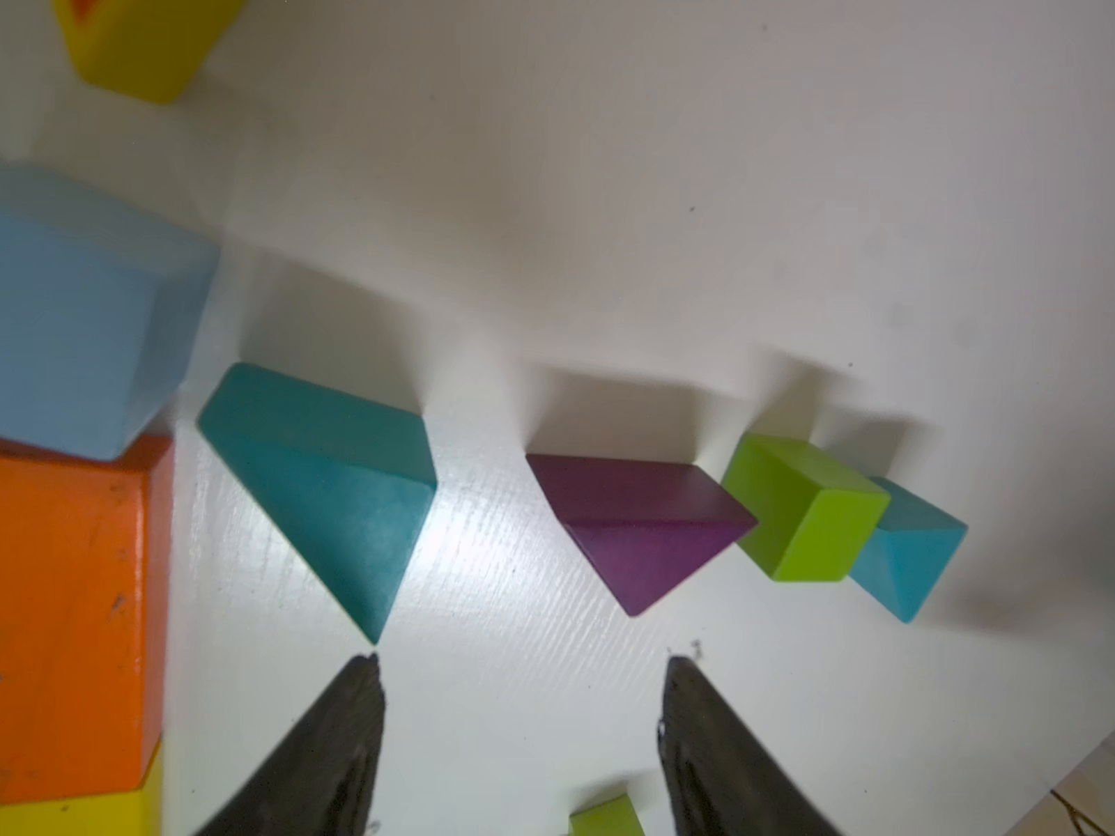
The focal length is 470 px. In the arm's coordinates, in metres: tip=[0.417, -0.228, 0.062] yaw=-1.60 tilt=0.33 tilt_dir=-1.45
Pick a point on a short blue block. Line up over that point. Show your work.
Short blue block: at (911, 547)
Spot straight below the gripper: (472, 539)
Offset right in the picture ≈ 0.133 m
Offset up in the picture ≈ -0.012 m
Picture right, in the arm's axes = (cos(yaw), sin(yaw)) = (cos(-1.60), sin(-1.60)) = (-0.029, -1.000)
Picture up, in the arm's axes = (-sin(yaw), cos(yaw)) = (1.000, -0.029)
Move = offset right × picture right + offset up × picture up = 0.133 × (-0.029, -1.000) + (-0.012) × (1.000, -0.029) = (-0.016, -0.133) m
Goal = tip + move = (0.417, -0.228) + (-0.016, -0.133) = (0.401, -0.361) m
Distance to move = √((-0.016)² + (-0.133)²) = 0.134 m
Lined up before the move (within 0.02 m)? 0.134 ≥ 0.02, so no
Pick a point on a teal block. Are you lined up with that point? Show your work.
Teal block: at (325, 454)
Spot straight below the gripper: (472, 539)
Offset right in the picture ≈ -0.031 m
Offset up in the picture ≈ 0.044 m
Picture right, in the arm's axes = (cos(yaw), sin(yaw)) = (cos(-1.60), sin(-1.60)) = (-0.029, -1.000)
Picture up, in the arm's axes = (-sin(yaw), cos(yaw)) = (1.000, -0.029)
Move = offset right × picture right + offset up × picture up = -0.031 × (-0.029, -1.000) + 0.044 × (1.000, -0.029) = (0.045, 0.030) m
Goal = tip + move = (0.417, -0.228) + (0.045, 0.030) = (0.462, -0.198) m
Distance to move = √(0.045² + 0.030²) = 0.054 m
Lined up (within 0.02 m)? 0.054 ≥ 0.02, so no
